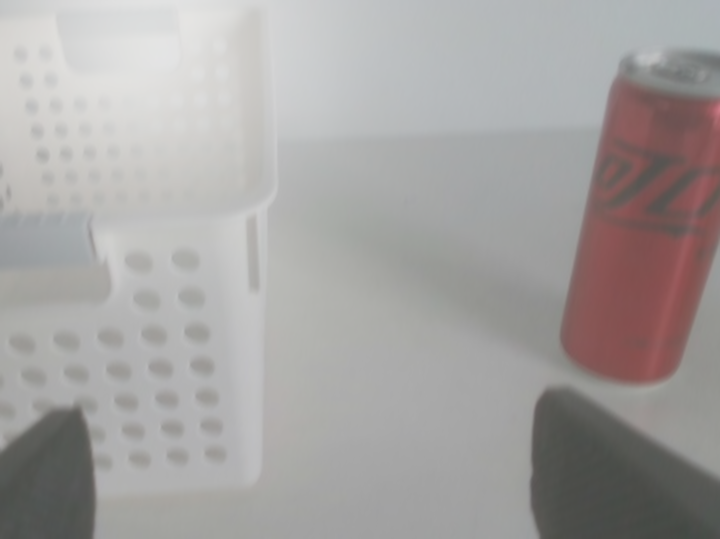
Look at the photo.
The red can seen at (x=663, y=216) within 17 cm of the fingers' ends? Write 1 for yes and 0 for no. 0
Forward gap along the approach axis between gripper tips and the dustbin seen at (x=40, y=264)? Approx. 11.2 cm.
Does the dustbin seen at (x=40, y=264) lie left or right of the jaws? Left.
